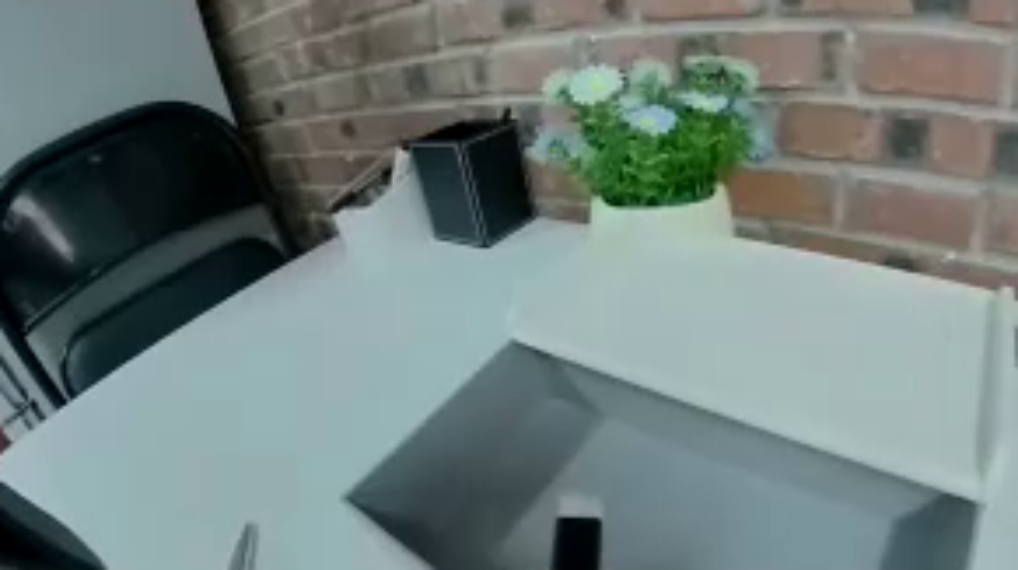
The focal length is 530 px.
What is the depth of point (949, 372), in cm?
20.8
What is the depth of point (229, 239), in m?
0.743
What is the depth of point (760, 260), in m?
0.304
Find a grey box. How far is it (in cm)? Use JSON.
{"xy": [722, 508], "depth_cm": 24.6}
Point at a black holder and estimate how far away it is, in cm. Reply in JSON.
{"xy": [474, 166], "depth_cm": 51.0}
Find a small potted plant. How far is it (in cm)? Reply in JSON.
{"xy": [652, 134], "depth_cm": 35.3}
